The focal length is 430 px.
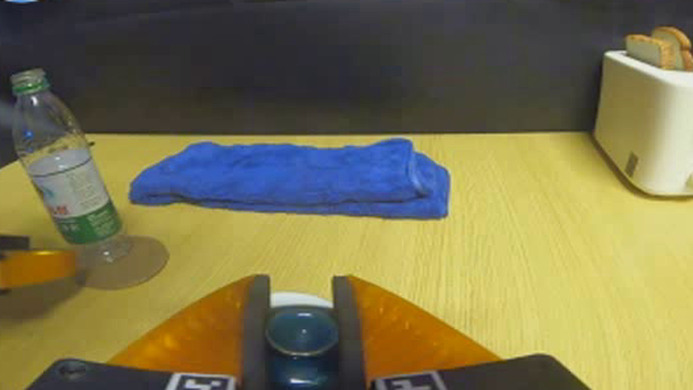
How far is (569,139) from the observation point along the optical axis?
57.4 cm

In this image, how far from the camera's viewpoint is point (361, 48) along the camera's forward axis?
1.762 feet

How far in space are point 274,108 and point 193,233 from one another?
10.98 inches

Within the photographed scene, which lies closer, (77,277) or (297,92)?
(77,277)

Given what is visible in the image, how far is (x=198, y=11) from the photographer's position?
0.513 meters

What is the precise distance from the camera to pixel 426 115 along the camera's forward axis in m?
0.599

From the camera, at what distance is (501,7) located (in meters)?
0.473

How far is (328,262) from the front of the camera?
0.367 meters

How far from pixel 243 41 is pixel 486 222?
0.406m

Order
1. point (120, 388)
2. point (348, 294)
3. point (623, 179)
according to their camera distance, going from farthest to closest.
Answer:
point (623, 179) → point (348, 294) → point (120, 388)

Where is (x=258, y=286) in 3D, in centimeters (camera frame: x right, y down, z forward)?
(-2.8, 3.4, 13.6)

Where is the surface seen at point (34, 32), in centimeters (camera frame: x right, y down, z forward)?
(-51.6, -30.5, 54.0)

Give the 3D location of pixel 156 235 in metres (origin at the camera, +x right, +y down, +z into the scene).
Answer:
(-0.194, 0.049, 0.416)

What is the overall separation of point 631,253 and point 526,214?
0.123m

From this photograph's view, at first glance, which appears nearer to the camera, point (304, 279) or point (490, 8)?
point (304, 279)

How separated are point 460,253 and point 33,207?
0.530 m

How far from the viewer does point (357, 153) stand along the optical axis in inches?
20.79

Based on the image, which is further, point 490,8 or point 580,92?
point 580,92

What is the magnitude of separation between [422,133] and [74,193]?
1.547 ft

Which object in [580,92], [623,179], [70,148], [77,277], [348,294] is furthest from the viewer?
[580,92]

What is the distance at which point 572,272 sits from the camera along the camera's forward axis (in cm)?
32.1

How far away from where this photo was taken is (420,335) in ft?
0.352

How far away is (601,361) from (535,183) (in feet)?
0.924
